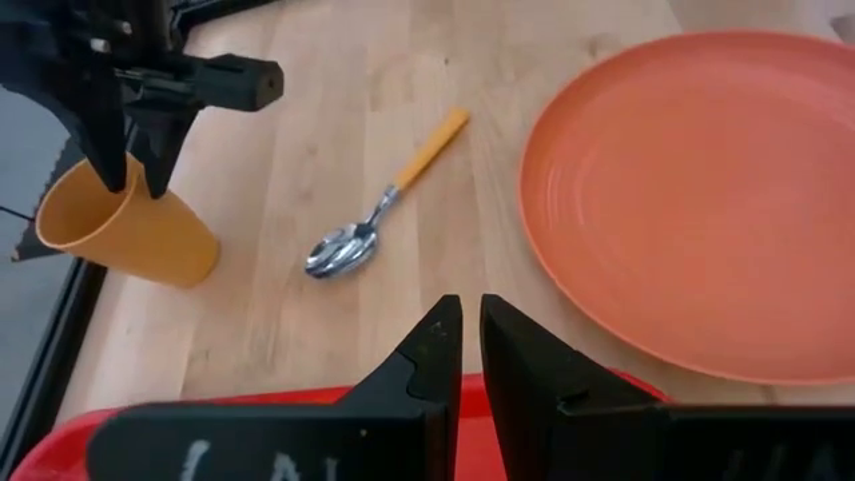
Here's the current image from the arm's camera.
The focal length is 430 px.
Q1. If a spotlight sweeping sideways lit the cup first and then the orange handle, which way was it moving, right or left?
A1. Right.

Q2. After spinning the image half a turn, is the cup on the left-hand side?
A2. No.

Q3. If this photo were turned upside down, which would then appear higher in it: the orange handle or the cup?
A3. The cup.

